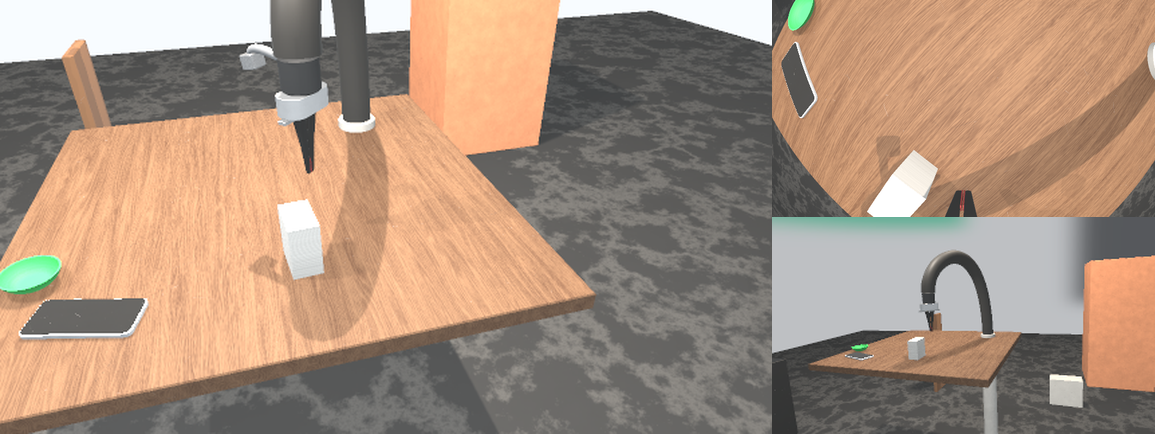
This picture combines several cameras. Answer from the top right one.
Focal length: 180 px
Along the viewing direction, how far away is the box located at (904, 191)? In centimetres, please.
Roughly 18.8 cm.
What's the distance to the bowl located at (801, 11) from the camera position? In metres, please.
That's 0.251 m.
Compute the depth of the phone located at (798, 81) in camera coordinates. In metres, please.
Looks like 0.262 m.
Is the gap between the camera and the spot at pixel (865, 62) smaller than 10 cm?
no
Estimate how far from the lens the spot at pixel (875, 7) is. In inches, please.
Somewhere near 9.9 in.
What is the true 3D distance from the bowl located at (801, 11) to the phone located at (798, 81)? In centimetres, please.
15.9 cm
